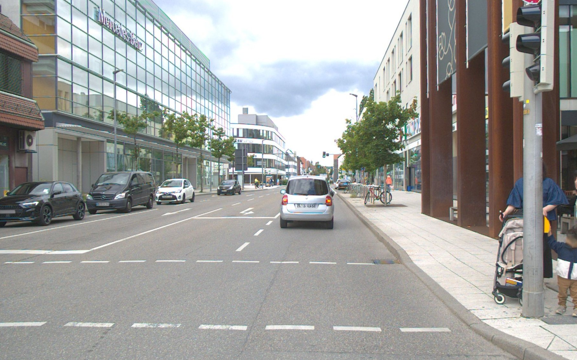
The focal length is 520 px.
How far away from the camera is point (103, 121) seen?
3989cm

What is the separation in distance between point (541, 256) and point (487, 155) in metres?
9.73

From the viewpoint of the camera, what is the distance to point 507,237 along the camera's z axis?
637cm

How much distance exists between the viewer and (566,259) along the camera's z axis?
5476 mm

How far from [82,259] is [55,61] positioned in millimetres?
34098

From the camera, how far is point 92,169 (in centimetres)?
4084

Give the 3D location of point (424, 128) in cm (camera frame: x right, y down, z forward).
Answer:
(534, -193, 2026)

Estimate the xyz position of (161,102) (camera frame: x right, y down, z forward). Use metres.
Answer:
(-12.93, -7.49, 52.89)

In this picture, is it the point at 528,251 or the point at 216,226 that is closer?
the point at 528,251

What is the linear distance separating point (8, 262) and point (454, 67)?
13683 millimetres

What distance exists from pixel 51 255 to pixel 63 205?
8.45 metres

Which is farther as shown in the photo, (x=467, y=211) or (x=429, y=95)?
(x=429, y=95)

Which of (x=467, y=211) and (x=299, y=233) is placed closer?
(x=299, y=233)

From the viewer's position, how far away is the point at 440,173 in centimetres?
1861

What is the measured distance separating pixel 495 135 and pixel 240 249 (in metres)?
6.48

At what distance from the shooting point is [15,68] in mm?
25273

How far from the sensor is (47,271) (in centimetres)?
859

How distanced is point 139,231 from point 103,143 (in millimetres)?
28561

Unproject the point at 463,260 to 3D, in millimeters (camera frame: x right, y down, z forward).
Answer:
(3117, 1360, 9149)

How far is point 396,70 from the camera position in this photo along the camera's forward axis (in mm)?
56174

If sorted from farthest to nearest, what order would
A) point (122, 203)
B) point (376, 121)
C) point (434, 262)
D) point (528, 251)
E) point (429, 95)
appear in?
point (376, 121)
point (122, 203)
point (429, 95)
point (434, 262)
point (528, 251)

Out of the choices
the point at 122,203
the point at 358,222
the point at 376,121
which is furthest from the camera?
the point at 376,121

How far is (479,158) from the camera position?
1498cm
